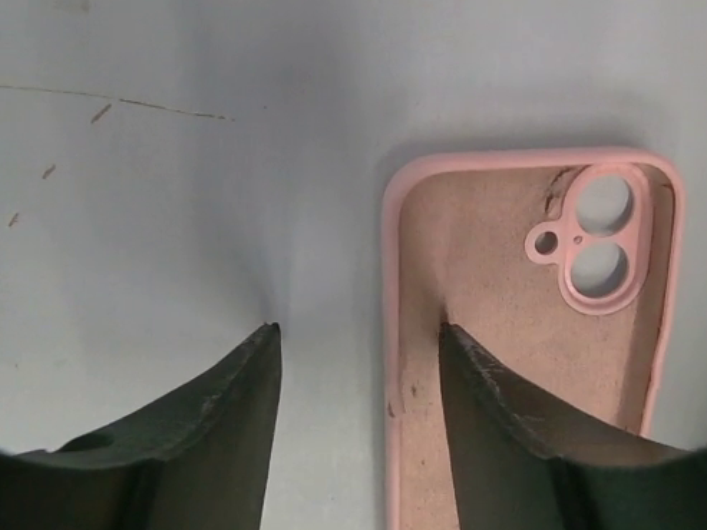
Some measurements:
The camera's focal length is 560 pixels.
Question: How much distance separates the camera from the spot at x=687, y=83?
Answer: roughly 14.4 centimetres

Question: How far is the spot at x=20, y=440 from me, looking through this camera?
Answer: roughly 16.3 centimetres

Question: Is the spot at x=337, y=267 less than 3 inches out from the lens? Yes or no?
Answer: no

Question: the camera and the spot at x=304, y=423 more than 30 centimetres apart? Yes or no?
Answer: no

